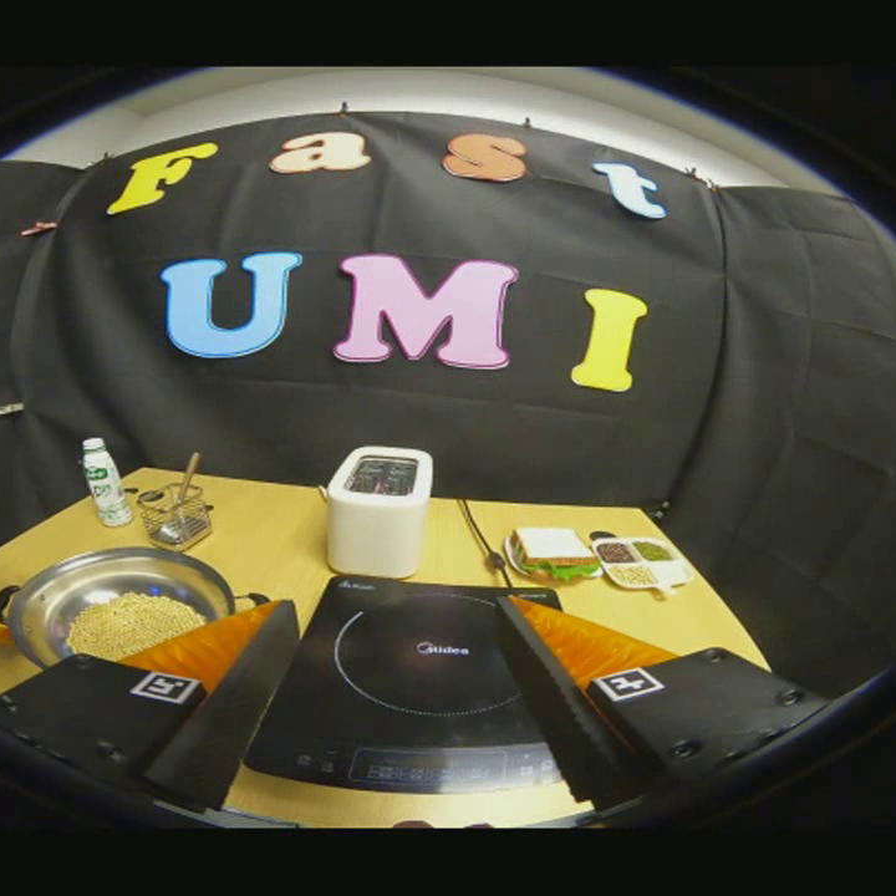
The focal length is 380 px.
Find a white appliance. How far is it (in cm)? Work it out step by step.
Pixel: (378, 489)
Opposite edges: (328, 506), (426, 515)
Apparent span = sqrt((426 - 328)^2 + (515 - 506)^2) = 98 px
True span: about 11.2 cm
Depth = focal length * true span / apparent span = 380 * 11.2 / 98 = 43.4 cm
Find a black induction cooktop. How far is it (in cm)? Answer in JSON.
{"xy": [396, 717], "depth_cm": 23.2}
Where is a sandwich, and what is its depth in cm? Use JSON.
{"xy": [550, 551], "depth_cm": 46.2}
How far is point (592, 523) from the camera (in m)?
0.639
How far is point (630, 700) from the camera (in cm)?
5.5
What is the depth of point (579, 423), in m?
0.754
